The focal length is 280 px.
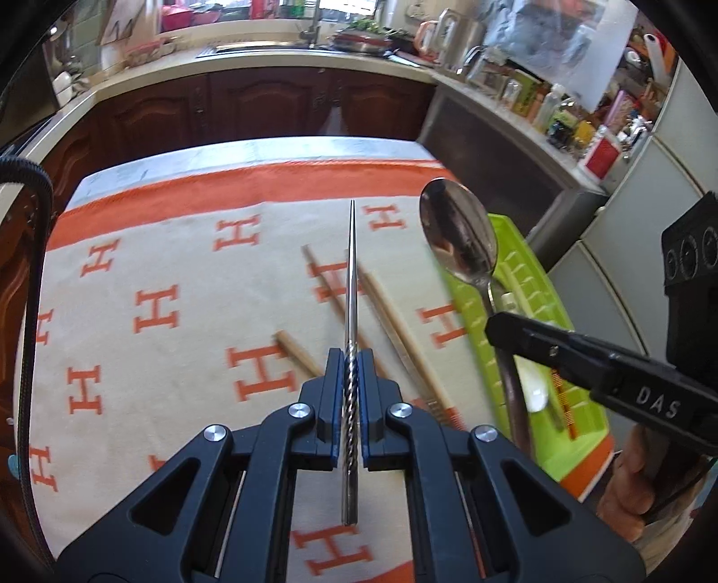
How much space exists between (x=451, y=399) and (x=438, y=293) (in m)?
0.111

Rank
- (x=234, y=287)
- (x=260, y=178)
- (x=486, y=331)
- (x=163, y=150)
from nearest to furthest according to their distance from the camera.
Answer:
(x=486, y=331), (x=234, y=287), (x=260, y=178), (x=163, y=150)

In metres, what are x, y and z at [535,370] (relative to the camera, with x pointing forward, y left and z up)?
(0.224, -0.187, -0.091)

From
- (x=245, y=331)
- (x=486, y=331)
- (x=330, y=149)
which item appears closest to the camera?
(x=486, y=331)

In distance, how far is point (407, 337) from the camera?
23.4 cm

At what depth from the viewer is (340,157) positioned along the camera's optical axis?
15.92 inches

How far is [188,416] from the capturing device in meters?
0.159

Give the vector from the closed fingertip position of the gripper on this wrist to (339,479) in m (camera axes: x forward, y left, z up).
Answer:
(0.026, 0.008, -0.104)

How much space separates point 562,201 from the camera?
1.593 ft

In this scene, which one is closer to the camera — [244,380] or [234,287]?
[244,380]

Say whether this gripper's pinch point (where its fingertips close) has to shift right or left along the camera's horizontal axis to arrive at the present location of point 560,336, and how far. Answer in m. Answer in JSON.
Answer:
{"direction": "right", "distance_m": 0.094}

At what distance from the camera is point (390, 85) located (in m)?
0.740

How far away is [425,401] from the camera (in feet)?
0.664

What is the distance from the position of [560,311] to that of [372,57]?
3.149 ft

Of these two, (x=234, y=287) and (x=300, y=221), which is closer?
(x=234, y=287)

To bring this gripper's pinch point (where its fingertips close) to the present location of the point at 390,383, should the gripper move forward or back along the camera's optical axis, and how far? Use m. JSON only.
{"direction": "back", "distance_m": 0.034}

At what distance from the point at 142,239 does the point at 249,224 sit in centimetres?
13.0

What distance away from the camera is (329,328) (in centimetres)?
22.8

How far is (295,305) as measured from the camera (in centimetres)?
23.4

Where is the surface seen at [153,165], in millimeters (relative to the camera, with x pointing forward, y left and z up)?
(324, 314, 184)

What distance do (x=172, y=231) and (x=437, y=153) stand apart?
34.11 inches

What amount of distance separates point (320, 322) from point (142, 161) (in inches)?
16.07

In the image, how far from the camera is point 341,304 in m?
0.244

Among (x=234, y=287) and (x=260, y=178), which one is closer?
(x=234, y=287)

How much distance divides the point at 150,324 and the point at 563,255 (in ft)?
2.567

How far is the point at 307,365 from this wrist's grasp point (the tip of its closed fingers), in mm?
87

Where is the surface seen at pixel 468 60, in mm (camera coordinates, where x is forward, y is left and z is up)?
(683, -420, 794)
